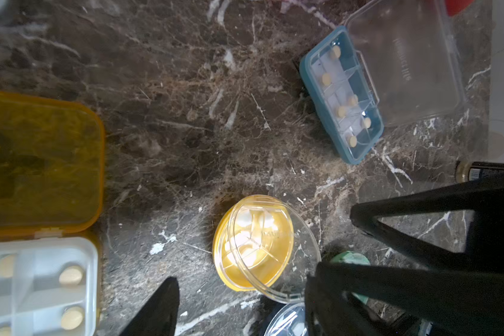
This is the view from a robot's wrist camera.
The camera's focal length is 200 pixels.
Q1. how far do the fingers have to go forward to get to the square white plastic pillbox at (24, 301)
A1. 0.4 inches

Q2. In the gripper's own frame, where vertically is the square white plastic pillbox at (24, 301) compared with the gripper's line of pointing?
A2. 0.9 inches down

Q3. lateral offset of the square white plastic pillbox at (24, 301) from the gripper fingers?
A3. 4.8 inches left

